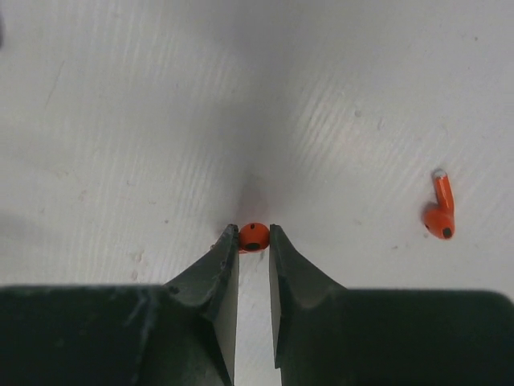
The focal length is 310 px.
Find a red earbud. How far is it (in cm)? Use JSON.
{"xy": [438, 217], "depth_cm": 14.9}
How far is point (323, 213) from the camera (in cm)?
15.8
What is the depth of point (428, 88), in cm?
13.5
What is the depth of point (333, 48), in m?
0.129
